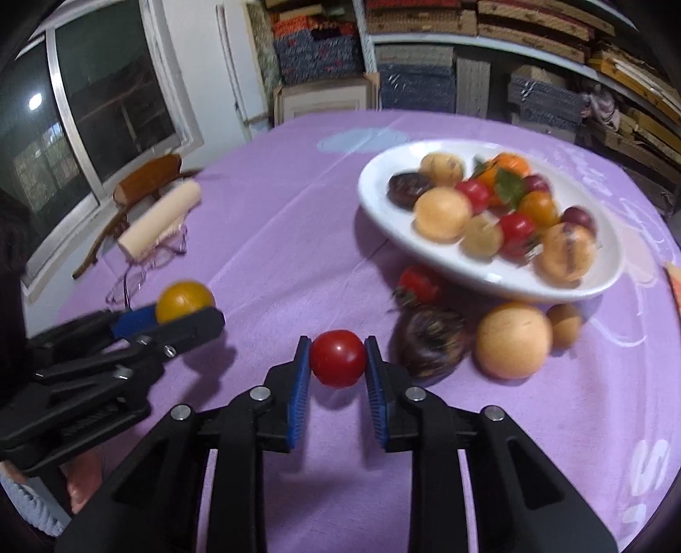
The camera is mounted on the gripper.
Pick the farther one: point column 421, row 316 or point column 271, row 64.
I'd go with point column 271, row 64.
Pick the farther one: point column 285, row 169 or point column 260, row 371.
I'd go with point column 285, row 169.
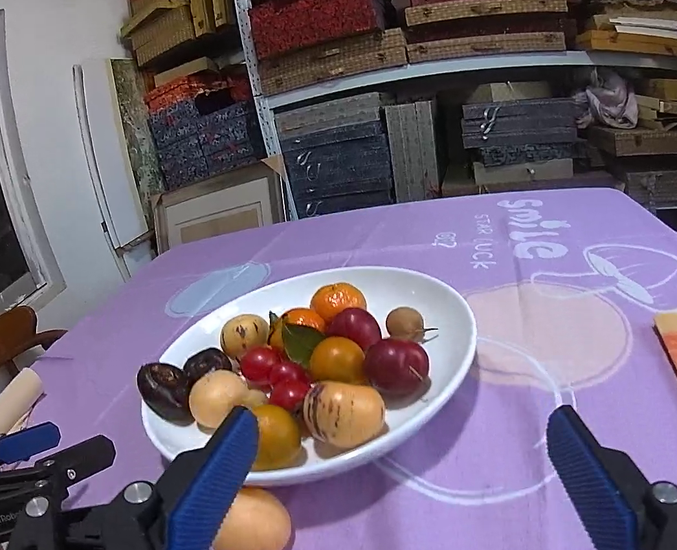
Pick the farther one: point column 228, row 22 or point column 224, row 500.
I'd go with point column 228, row 22.
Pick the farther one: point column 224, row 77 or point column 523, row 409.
I'd go with point column 224, row 77.
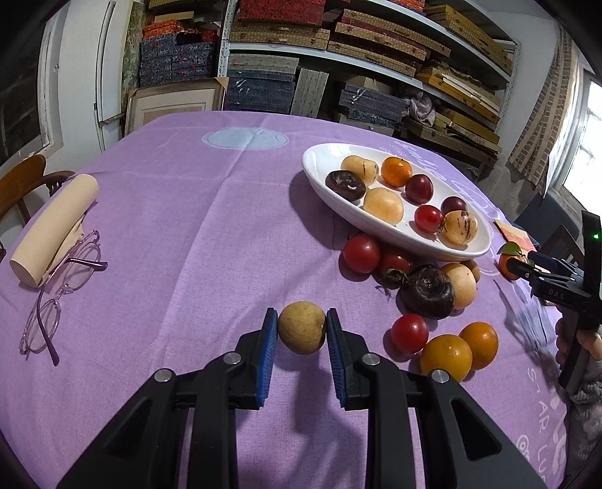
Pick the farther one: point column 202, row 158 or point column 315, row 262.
I'd go with point column 202, row 158.
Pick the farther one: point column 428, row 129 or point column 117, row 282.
I'd go with point column 428, row 129.
